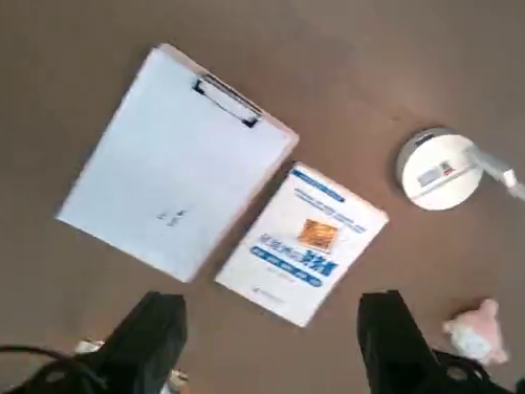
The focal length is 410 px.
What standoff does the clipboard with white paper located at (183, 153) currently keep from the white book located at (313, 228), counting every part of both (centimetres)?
1.7 cm
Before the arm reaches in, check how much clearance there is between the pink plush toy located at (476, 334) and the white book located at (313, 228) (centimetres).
22.0 cm
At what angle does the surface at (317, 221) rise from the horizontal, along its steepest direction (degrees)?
2 degrees
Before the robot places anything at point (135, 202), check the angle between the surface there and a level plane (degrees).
1 degree
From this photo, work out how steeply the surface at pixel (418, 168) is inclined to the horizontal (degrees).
1 degree
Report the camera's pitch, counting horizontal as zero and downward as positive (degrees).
64 degrees
